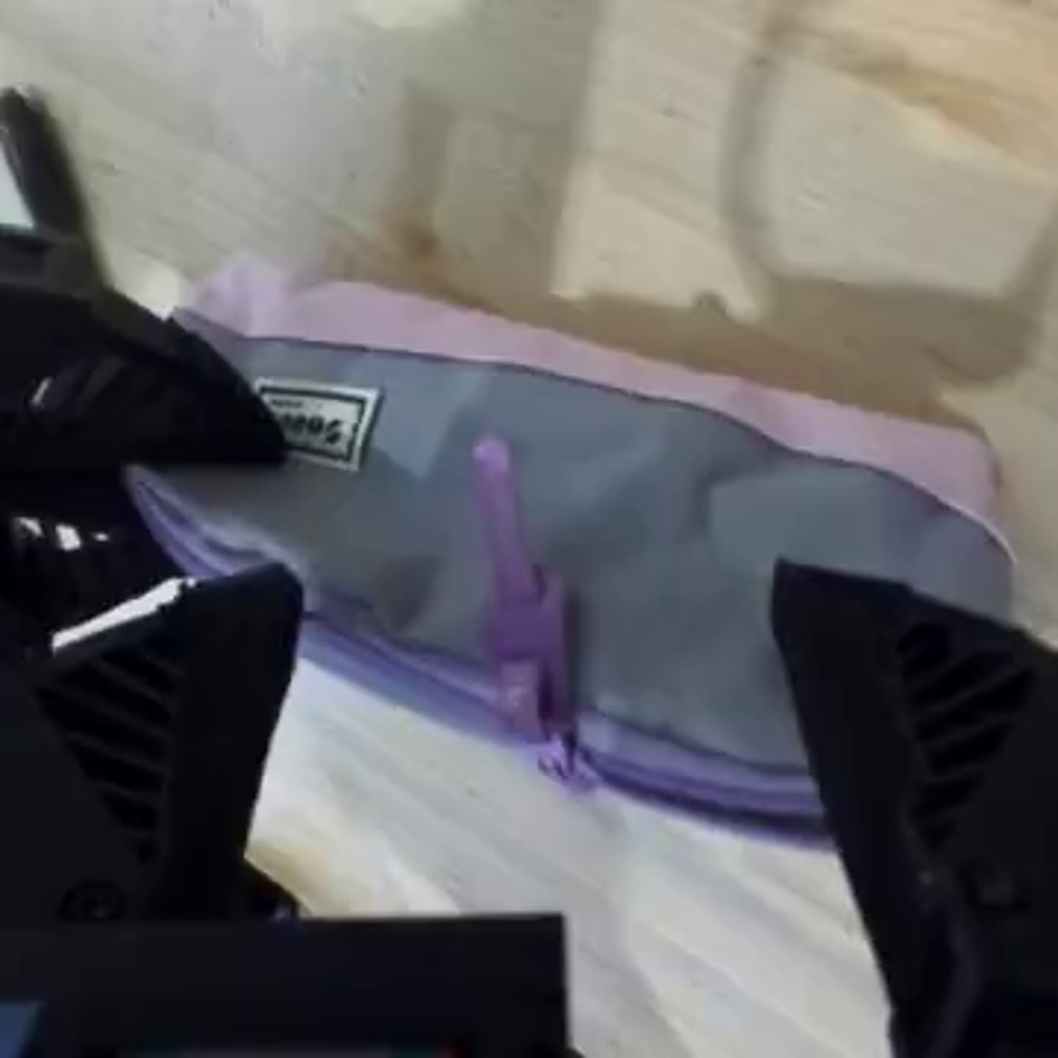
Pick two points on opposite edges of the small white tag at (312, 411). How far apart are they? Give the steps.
True size ~ 1.9 cm
Endpoints: (306, 460), (317, 382)
Apparent size = sqrt((317 - 306)**2 + (460 - 382)**2) = 79 px
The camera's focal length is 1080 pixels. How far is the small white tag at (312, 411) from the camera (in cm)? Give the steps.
Distance from the camera = focal length * true size / apparent size = 1080 * 1.9 / 79 = 26.0 cm
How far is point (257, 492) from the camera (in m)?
0.24
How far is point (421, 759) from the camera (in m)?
0.40
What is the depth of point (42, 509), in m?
0.22
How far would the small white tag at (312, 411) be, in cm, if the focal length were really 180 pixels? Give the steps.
Distance from the camera = focal length * true size / apparent size = 180 * 1.9 / 79 = 4.3 cm
